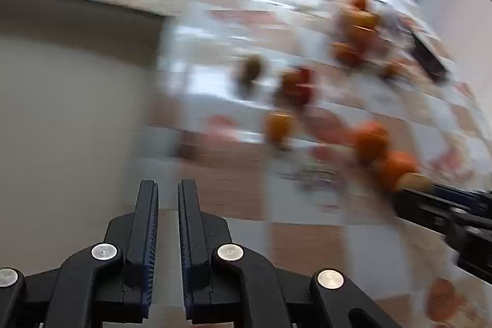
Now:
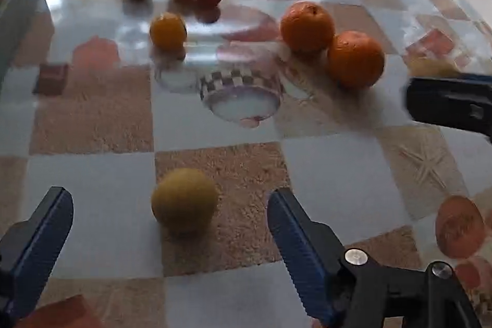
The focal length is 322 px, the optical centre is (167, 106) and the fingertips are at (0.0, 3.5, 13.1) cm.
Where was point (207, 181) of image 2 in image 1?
[299, 249]
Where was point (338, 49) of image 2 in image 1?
[393, 165]
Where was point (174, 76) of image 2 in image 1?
[279, 163]
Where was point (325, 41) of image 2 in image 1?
[382, 155]
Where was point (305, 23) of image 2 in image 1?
[374, 141]
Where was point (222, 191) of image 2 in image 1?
[308, 255]
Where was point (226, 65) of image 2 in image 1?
[313, 160]
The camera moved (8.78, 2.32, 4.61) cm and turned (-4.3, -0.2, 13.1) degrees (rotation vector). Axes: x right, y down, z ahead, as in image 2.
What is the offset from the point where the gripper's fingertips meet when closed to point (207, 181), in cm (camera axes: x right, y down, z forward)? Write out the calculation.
Match in image 1: (299, 249)
Lens distortion: too large to triangulate
Depth: about 12.6 cm
Right of the camera = (x - centre x) * depth / focal length = (207 - 167) * 12.6 / 322 = 1.6 cm
Down from the camera = (y - centre y) * depth / focal length = (181 - 106) * 12.6 / 322 = 2.9 cm
From the fingertips = (right, down, depth) - fingertips = (1.6, 2.9, 12.6) - (0.0, 3.5, 13.1) = (1.6, -0.6, -0.5) cm
Between the fingers? yes
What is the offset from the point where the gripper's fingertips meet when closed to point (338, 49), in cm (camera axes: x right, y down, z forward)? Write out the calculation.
Match in image 1: (393, 165)
Lens distortion: too large to triangulate
Depth: about 17.3 cm
Right of the camera: about 10.3 cm
Down from the camera: about -3.5 cm
From the fingertips = (right, down, depth) - fingertips = (10.3, -3.5, 17.3) - (0.0, 3.5, 13.1) = (10.3, -7.0, 4.2) cm
Between the fingers? no
